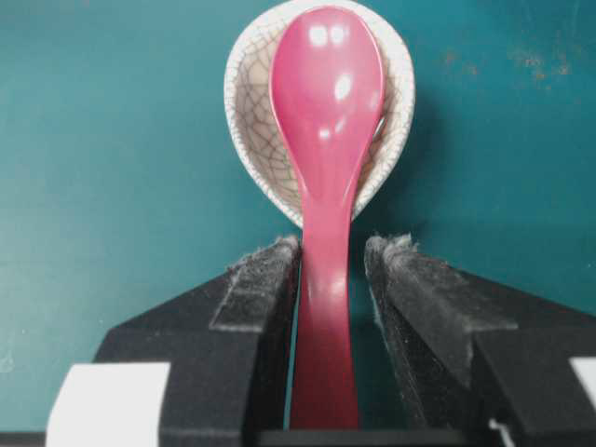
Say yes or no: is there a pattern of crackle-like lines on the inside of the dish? Yes
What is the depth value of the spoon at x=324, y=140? Roughly 19.7 centimeters
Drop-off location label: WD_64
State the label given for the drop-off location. WD_64
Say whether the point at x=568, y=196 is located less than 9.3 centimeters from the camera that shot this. No
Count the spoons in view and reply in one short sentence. There is one spoon in view.
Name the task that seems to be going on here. Moving a spoon with a gripper
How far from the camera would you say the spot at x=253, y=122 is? Roughly 21.3 centimeters
